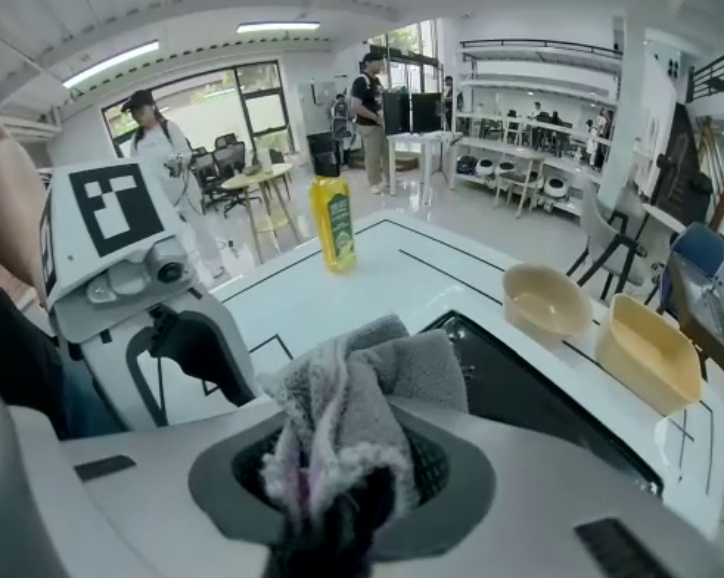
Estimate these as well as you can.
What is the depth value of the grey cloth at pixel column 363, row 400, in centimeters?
9.0cm
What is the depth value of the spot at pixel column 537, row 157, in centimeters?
204.1cm
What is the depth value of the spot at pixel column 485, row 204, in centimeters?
247.2cm
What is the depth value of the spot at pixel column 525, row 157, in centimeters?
206.8cm
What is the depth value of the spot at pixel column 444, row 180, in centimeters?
318.5cm
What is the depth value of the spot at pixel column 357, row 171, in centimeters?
387.0cm
